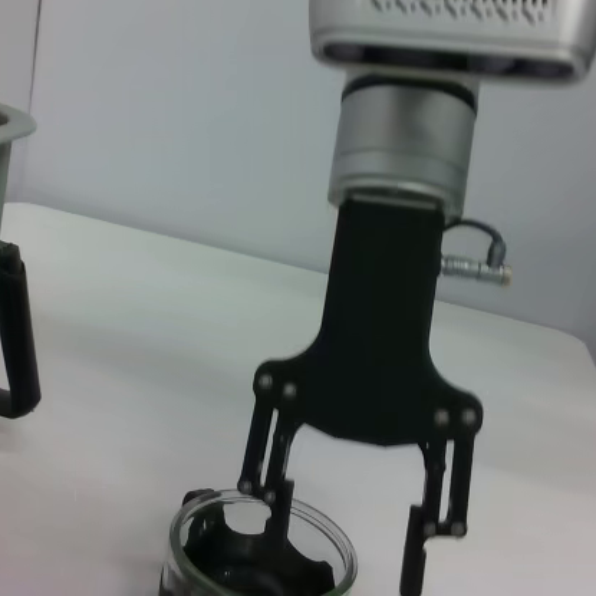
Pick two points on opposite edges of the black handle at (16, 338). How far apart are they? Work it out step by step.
True span ≈ 7.4 cm
Opposite edges: (6, 417), (25, 281)
Apparent span = √((25 − 6)² + (417 − 281)²) = 137 px
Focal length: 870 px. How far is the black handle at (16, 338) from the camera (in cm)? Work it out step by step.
Distance = focal length × true span ÷ apparent span = 870 × 7.4 ÷ 137 = 47.0 cm
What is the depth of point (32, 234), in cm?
82.6
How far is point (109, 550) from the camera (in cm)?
40.4
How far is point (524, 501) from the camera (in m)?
0.512
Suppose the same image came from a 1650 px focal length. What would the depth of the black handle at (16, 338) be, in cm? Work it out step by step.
Distance = focal length × true span ÷ apparent span = 1650 × 7.4 ÷ 137 = 89.1 cm
